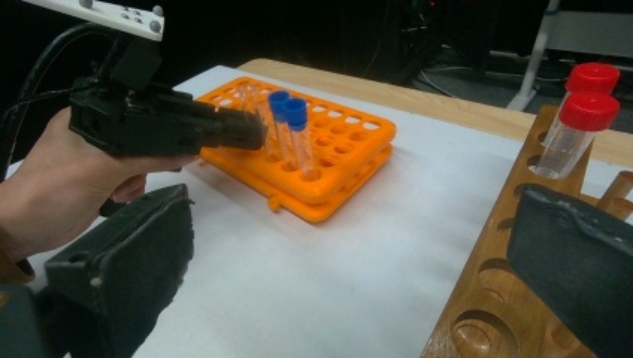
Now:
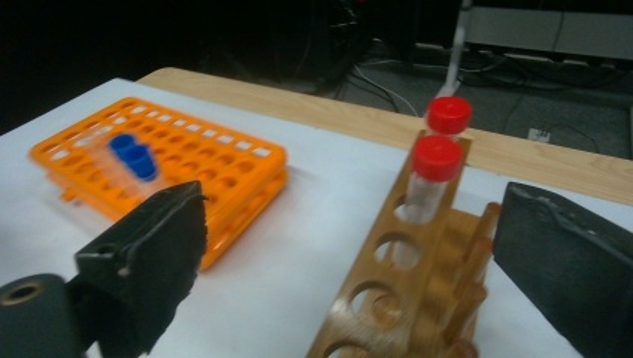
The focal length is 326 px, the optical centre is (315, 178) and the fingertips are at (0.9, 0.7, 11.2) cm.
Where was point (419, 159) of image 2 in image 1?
[572, 109]
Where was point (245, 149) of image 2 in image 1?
[355, 123]
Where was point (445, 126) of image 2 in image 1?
[592, 85]
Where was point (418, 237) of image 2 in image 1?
[555, 189]
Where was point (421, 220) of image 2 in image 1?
[559, 173]
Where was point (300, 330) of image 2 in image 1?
[413, 281]
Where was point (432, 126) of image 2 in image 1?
[574, 88]
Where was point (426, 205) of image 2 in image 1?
[567, 158]
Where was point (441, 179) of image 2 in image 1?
[592, 129]
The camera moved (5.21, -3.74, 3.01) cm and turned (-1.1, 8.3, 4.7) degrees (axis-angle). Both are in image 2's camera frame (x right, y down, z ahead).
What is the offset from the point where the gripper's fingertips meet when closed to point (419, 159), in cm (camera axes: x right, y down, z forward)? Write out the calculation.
Match in image 1: (572, 109)
Lens distortion: small
Without the rotation = (572, 109) rotated by (1.1, -8.3, -4.7) degrees = (498, 92)
Parallax in x = 498 − 419 = 79 px
Pixels from centre = 498 − 315 = 183 px
Depth = (focal length × move right − pixels from centre × move ahead) ÷ parallax = (326 × 5.21 − 183 × 3.01) ÷ 79 = (1698.46 − 550.83) ÷ 79 = 1147.63 ÷ 79 = 14.5 cm
Right of the camera = (x − centre x) × depth ÷ focal length = (419 − 315) × 14.5 ÷ 326 = 4.6 cm
Down from the camera = (y − centre y) × depth ÷ focal length = (159 − 178) × 14.5 ÷ 326 = -0.8 cm
From the fingertips = (right, down, depth) − fingertips = (4.6, -0.8, 14.5) − (0.9, 0.7, 11.2) = (3.7, -1.5, 3.3) cm
Between the fingers? no
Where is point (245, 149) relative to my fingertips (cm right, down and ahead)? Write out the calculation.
Match in image 1: (355, 123)
Lens distortion: small
Without the rotation = (355, 123) rotated by (1.1, -8.3, -4.7) degrees = (303, 116)
Parallax in x = 303 − 245 = 58 px
Pixels from centre = 303 − 315 = -12 px
Depth = (focal length × move right − pixels from centre × move ahead) ÷ parallax = (326 × 5.21 − (-12) × 3.01) ÷ 58 = (1698.46 − (-36.12)) ÷ 58 = 1734.58 ÷ 58 = 29.9 cm
Right of the camera = (x − centre x) × depth ÷ focal length = (245 − 315) × 29.9 ÷ 326 = -6.4 cm
Down from the camera = (y − centre y) × depth ÷ focal length = (149 − 178) × 29.9 ÷ 326 = -2.7 cm
From the fingertips = (right, down, depth) − fingertips = (-6.4, -2.7, 29.9) − (0.9, 0.7, 11.2) = (-7.3, -3.4, 18.7) cm
Between the fingers? no
